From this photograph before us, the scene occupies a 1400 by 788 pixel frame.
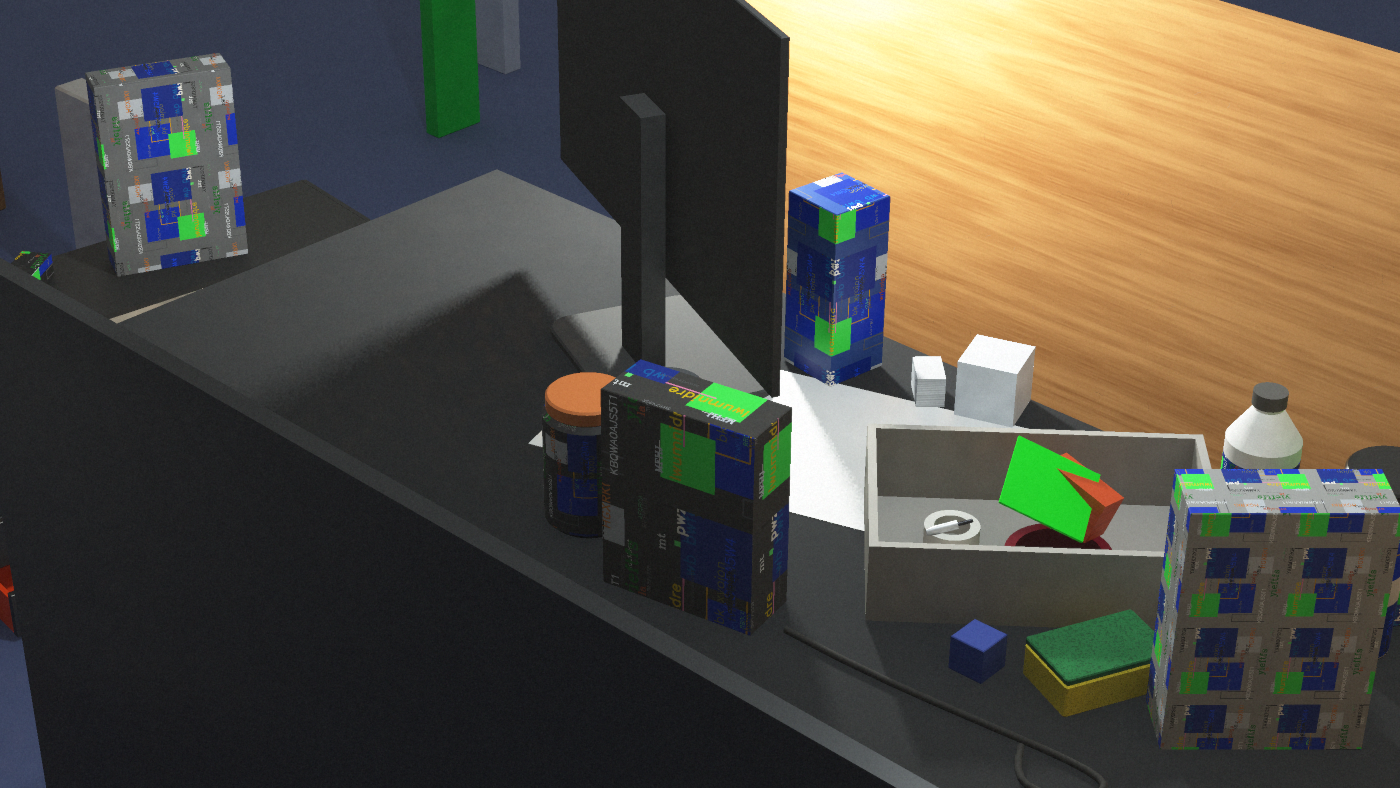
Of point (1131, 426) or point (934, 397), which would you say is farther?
point (1131, 426)

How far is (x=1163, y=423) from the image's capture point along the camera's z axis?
2.717m

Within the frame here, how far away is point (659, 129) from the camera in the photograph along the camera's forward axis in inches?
88.88

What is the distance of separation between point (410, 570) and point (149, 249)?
1734 mm

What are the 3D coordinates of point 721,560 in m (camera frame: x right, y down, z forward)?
(0.018, 0.138, 1.990)

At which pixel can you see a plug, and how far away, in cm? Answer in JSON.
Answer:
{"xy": [946, 527], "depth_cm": 209.9}

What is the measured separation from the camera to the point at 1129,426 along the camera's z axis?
2.754m

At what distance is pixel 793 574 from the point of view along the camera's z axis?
6.856 ft

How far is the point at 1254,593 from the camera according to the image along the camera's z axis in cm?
180.9

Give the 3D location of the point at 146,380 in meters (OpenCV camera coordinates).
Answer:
(-0.495, -0.012, 2.153)

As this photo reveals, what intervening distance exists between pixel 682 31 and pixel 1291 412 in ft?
2.776

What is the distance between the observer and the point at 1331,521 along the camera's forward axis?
5.831 feet

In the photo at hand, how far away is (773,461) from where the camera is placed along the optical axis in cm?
195.5

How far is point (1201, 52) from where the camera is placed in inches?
98.41

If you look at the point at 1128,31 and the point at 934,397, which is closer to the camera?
the point at 934,397

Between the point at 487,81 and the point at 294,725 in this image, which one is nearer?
the point at 294,725

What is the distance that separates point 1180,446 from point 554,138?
3.056m

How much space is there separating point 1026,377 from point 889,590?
1.268 feet
